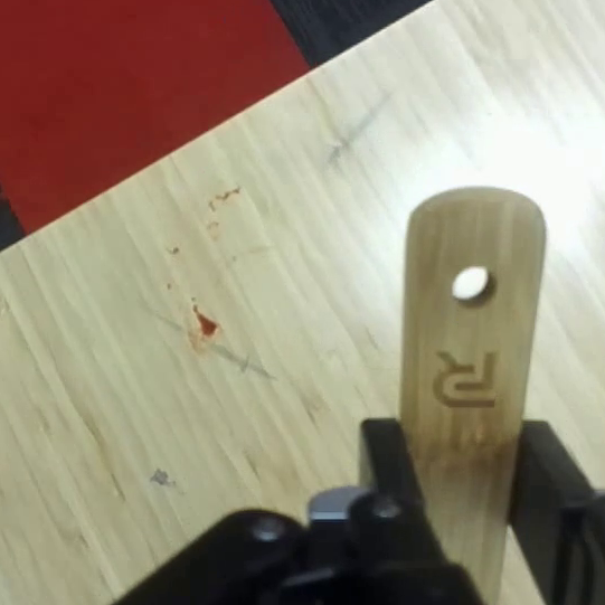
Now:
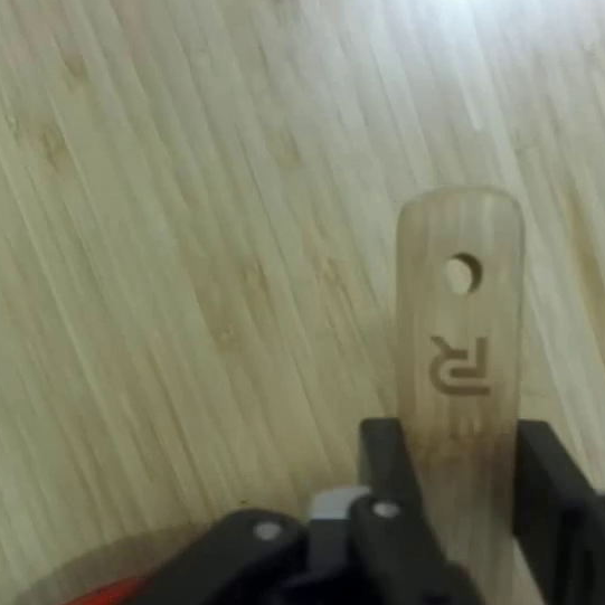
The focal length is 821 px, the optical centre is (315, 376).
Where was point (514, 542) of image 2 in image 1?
moved
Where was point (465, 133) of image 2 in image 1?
out of view
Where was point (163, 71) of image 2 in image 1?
hidden
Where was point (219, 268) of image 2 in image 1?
out of view
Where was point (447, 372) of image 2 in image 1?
moved
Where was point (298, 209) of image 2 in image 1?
out of view
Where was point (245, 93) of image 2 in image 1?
hidden
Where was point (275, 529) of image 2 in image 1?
on the gripper
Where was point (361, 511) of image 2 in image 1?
on the gripper
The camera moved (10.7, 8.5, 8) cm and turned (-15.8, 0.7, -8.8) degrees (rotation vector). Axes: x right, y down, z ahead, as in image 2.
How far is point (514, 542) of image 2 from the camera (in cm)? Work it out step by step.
Match in image 1: it moved, so can't triangulate
Depth by eye ≈ 17.1 cm
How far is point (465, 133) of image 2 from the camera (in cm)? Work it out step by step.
Match in image 1: out of view, so can't triangulate
Depth by eye ≈ 25.4 cm
